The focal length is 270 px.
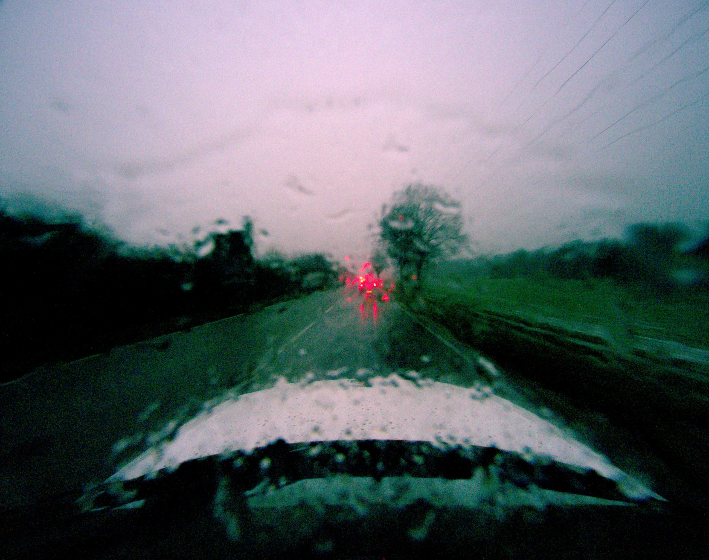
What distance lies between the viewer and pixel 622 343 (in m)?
12.8

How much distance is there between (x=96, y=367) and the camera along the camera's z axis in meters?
4.84

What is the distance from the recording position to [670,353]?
10.9m

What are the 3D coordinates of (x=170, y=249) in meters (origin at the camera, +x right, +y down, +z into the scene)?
(-21.11, -3.15, 29.59)

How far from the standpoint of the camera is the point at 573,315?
67.4 feet

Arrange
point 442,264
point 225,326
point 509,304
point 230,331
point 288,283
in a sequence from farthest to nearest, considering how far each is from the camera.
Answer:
1. point 288,283
2. point 509,304
3. point 442,264
4. point 225,326
5. point 230,331

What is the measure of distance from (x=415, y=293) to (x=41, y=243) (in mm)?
25247

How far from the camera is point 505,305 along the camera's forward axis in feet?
95.1

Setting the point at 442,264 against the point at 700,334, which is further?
the point at 442,264

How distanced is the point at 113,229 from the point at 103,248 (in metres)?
0.95

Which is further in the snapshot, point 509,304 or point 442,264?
point 509,304

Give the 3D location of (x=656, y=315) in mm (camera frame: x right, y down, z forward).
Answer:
(22805, 2823, 20391)

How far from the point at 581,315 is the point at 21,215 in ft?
109

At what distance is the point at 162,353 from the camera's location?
572cm

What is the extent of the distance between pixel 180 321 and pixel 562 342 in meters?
16.0

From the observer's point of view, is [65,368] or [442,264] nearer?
[65,368]

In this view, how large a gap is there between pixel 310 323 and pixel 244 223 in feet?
38.6

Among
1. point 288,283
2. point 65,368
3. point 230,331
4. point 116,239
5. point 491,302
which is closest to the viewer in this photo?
point 65,368

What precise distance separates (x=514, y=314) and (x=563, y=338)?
11.4m

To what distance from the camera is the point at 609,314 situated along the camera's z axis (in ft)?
70.1

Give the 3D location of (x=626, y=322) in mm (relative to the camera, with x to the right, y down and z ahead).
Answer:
(18021, 2918, 17918)

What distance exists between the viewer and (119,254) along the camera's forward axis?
14801 mm

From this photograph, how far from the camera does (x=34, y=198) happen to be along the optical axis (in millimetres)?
9308
